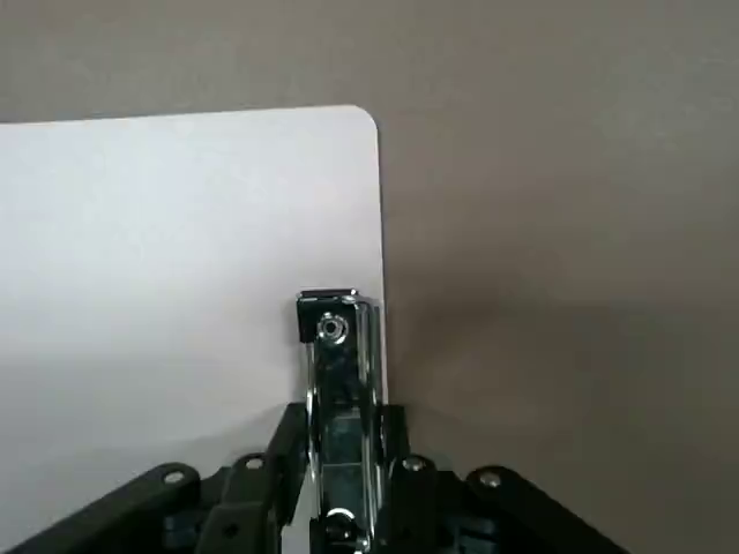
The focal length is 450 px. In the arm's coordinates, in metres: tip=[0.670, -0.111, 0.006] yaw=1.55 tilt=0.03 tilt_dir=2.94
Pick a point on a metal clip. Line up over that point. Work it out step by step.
Metal clip: pixel (341, 374)
Spot straight below the gripper: (347, 428)
Offset right in the image: about -0.001 m
Offset up in the image: about 0.023 m
Image right, in the arm's axes = (cos(yaw), sin(yaw)) = (cos(1.55), sin(1.55)) = (0.021, 1.000)
Image up, in the arm's axes = (-sin(yaw), cos(yaw)) = (-1.000, 0.021)
Move = offset right * image right + offset up * image up = -0.001 * (0.021, 1.000) + 0.023 * (-1.000, 0.021) = (-0.023, -0.001) m
New position = tip + move = (0.670, -0.111) + (-0.023, -0.001) = (0.647, -0.112) m
Distance to move = sqrt((-0.023)^2 + (-0.001)^2) = 0.023 m
Lined up before the move (within 0.02 m)? 0.023 >= 0.02, so no
